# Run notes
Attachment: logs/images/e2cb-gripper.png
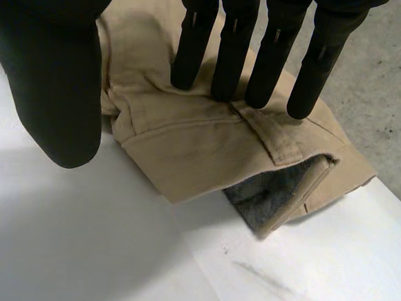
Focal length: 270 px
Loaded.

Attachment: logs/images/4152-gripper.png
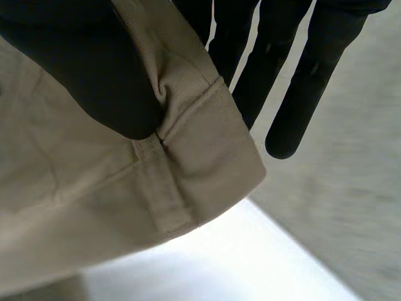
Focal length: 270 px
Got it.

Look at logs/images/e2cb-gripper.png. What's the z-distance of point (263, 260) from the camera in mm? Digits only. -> 172
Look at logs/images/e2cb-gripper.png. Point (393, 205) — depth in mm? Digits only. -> 440
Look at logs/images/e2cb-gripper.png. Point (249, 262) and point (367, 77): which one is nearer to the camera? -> point (249, 262)
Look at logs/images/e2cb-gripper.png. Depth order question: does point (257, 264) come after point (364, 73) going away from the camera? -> No.
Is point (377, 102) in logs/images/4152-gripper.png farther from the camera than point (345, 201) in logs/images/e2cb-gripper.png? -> Yes.
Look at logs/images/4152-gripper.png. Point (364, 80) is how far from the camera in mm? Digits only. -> 506
